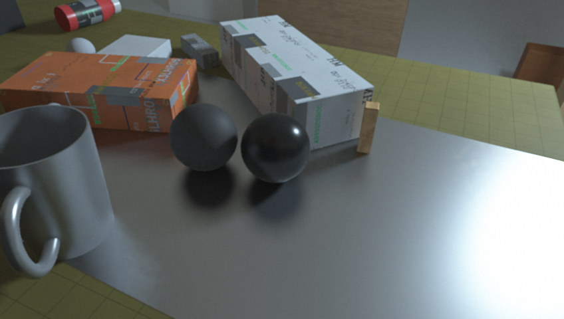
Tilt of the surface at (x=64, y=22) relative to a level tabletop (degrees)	90
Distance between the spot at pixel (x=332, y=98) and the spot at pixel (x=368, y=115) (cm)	4
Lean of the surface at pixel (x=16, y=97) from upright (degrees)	0
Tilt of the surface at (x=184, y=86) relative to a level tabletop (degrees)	90
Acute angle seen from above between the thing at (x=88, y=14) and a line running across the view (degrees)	56
